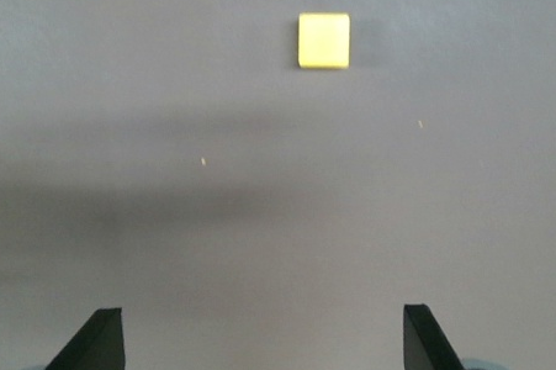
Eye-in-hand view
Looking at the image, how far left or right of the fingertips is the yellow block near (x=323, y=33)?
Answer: Roughly 1.6 inches right for the yellow block near (x=323, y=33).
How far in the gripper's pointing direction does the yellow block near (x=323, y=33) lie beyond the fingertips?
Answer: Around 12.8 inches forward.
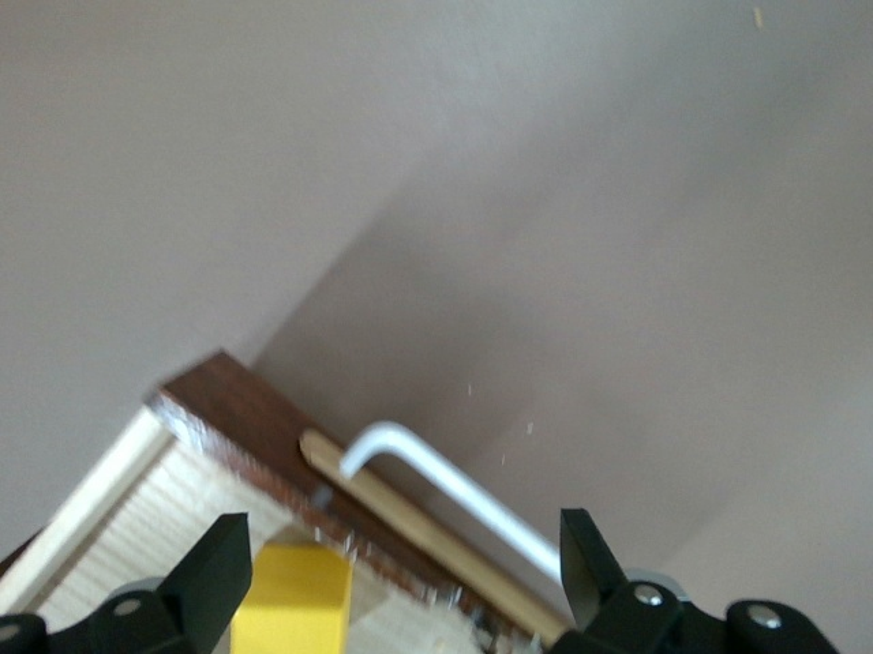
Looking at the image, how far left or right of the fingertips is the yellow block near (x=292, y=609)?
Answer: Roughly 2.1 inches left for the yellow block near (x=292, y=609).
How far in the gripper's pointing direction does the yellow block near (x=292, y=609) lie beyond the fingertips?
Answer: Around 2.3 inches forward.
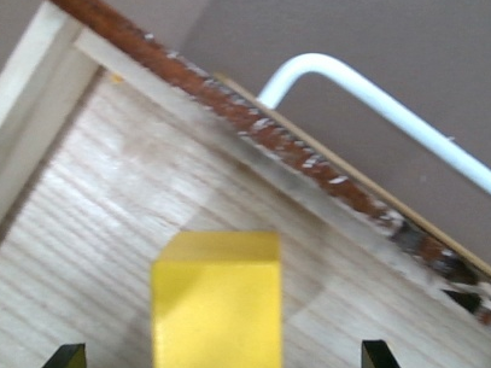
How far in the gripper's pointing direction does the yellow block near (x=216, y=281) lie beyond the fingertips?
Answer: Around 0.3 inches forward.
